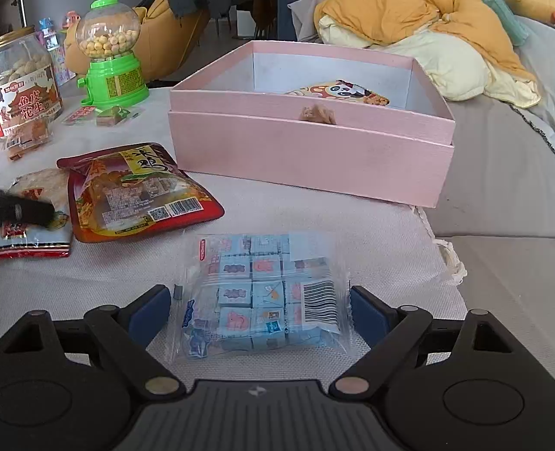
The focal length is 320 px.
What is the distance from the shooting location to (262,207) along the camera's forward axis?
0.21 m

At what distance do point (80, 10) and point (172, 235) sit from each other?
11.985 feet

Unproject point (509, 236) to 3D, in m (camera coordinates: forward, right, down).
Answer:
(0.338, 0.301, 0.016)

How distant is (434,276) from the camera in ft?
0.55

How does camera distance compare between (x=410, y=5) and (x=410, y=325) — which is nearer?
(x=410, y=325)

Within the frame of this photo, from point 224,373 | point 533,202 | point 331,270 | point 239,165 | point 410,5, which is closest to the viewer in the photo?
point 224,373

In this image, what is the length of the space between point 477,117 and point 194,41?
4.810ft

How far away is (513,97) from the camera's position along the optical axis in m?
0.62

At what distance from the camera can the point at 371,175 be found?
20.5cm

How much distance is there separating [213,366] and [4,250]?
154 mm

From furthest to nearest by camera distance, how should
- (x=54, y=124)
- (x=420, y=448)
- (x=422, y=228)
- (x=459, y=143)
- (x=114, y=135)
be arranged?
1. (x=459, y=143)
2. (x=54, y=124)
3. (x=114, y=135)
4. (x=422, y=228)
5. (x=420, y=448)

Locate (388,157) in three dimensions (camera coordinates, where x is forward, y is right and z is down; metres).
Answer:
(0.193, 0.071, -0.043)

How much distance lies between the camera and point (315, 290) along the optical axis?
0.14 meters

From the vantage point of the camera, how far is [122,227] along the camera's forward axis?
17.7cm

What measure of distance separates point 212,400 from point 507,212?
45.4cm

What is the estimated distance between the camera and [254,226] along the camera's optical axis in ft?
0.65

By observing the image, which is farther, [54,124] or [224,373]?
[54,124]

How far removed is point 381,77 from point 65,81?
3096 millimetres

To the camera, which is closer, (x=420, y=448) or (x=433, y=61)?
(x=420, y=448)

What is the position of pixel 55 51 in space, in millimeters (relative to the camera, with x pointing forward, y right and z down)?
(2063, -1967, -1558)

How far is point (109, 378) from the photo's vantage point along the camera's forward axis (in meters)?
0.05

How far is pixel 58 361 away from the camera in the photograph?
0.179 feet

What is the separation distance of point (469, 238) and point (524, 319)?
125 millimetres
